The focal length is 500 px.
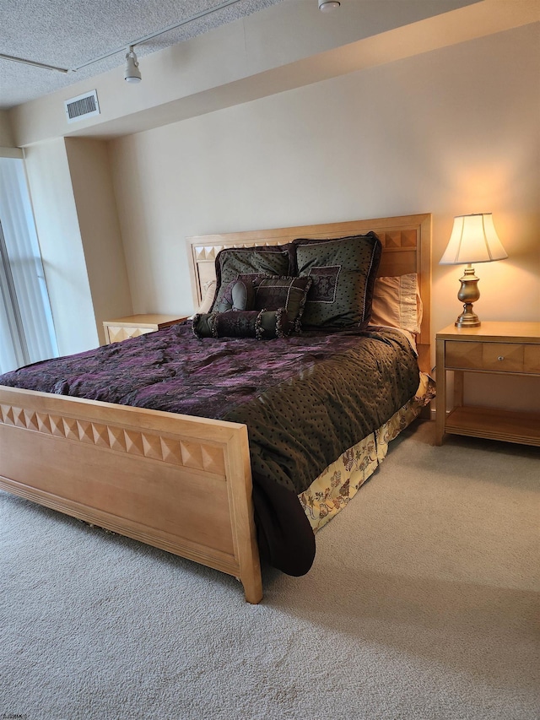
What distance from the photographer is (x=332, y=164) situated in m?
3.27

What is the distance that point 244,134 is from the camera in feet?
11.8

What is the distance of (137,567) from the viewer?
1.98 m

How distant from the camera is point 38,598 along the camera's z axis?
1847mm

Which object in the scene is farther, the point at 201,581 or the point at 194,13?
the point at 194,13

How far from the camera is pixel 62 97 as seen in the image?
3.89 meters

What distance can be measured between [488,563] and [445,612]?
12.7 inches

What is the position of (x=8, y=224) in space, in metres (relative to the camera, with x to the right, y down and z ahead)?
(-2.25, -1.17, 4.34)

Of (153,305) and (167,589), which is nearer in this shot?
(167,589)

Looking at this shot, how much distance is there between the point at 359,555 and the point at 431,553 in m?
0.27

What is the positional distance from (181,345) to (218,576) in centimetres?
141

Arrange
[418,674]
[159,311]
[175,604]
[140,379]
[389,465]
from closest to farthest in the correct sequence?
1. [418,674]
2. [175,604]
3. [140,379]
4. [389,465]
5. [159,311]

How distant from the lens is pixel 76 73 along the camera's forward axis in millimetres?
3549

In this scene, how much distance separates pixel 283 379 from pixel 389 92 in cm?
198

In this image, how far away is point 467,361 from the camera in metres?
2.62

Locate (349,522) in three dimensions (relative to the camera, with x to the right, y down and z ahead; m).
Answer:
(0.34, 0.70, 2.16)

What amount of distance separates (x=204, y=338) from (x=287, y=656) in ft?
6.30

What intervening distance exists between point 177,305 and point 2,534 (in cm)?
253

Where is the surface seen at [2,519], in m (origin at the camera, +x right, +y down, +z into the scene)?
(-1.29, 0.77, 2.44)

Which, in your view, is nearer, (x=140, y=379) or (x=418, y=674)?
(x=418, y=674)

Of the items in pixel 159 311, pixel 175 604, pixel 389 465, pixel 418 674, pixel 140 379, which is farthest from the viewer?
pixel 159 311

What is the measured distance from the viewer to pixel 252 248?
3490mm

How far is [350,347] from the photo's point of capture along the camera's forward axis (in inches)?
100
